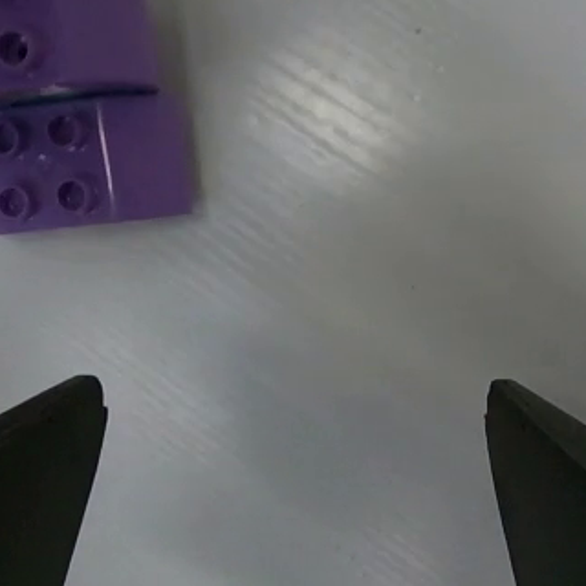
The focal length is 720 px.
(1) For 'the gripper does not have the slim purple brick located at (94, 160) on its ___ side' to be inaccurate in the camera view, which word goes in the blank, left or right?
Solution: Left.
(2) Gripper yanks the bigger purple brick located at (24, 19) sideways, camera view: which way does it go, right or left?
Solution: Right.
